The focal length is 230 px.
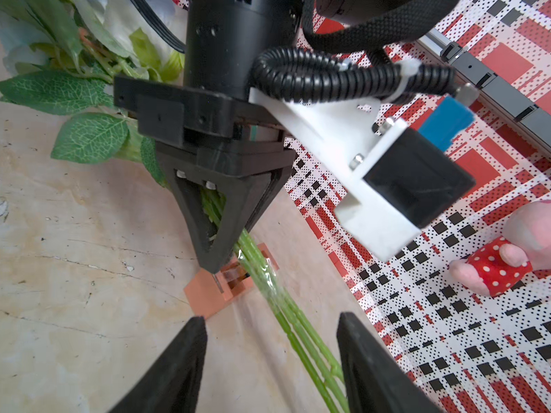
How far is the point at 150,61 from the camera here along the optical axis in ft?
0.481

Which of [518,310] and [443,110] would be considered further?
[518,310]

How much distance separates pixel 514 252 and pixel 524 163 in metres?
0.178

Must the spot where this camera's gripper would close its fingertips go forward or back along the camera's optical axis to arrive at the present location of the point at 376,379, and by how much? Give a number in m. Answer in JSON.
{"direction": "back", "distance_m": 0.027}

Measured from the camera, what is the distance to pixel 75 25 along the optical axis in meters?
0.132

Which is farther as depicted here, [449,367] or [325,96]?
[449,367]

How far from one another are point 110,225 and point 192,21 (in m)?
0.245

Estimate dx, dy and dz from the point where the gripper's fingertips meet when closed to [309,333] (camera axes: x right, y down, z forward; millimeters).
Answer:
(22, 22, 46)

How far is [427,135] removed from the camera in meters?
0.093

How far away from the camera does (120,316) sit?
0.223 metres

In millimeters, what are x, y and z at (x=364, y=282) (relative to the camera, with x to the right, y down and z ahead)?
(228, 182, 605)

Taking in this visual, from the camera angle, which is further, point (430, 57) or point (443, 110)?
point (430, 57)

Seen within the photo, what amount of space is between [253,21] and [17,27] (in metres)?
0.158

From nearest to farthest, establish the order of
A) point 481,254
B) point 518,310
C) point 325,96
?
point 325,96, point 481,254, point 518,310

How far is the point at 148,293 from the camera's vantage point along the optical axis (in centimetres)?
25.3

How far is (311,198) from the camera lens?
0.685 metres

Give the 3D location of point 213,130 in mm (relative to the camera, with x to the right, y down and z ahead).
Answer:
(-23, -26, 85)

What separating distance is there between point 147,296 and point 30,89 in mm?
195

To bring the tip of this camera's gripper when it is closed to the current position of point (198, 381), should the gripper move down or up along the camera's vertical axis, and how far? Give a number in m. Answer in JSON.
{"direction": "down", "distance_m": 0.018}

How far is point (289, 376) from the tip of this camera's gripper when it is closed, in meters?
0.273

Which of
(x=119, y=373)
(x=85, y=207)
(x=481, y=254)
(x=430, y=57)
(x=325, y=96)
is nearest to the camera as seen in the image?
(x=325, y=96)

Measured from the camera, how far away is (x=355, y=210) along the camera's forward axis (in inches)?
3.95

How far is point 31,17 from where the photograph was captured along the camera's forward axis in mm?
132

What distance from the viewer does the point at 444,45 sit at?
0.458m

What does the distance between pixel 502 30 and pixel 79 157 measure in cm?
67.5

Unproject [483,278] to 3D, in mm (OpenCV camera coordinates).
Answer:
(332, 107, 380)

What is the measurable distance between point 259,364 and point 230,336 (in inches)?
2.00
